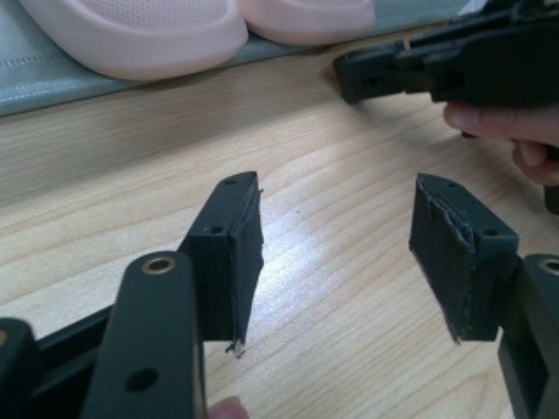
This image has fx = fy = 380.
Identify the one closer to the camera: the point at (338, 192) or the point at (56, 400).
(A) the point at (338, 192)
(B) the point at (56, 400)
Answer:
B
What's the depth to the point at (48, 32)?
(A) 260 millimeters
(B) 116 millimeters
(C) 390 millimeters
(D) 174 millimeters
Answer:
D
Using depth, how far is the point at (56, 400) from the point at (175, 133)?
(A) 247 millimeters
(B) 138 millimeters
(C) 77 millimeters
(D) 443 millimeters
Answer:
B
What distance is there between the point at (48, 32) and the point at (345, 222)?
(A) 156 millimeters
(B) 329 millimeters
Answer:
A
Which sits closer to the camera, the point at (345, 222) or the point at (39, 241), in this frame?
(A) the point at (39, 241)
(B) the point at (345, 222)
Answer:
A
